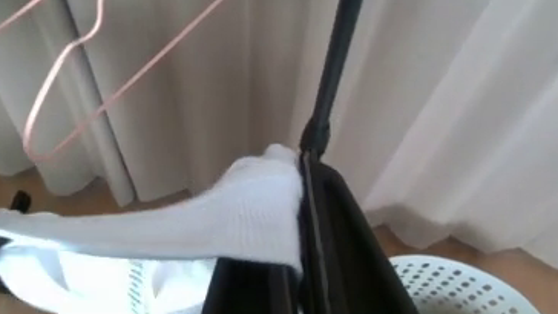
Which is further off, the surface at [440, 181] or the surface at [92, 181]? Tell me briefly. The surface at [92, 181] is the farther one.
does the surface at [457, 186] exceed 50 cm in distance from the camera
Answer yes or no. yes
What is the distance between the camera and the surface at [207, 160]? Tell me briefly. Roughly 112.7 cm from the viewpoint.
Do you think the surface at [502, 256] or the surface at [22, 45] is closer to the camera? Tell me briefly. The surface at [22, 45] is closer to the camera.
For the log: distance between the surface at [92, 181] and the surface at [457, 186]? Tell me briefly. About 98.1 cm, straight-line.
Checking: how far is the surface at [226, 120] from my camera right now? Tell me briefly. Somewhere near 105.4 cm.
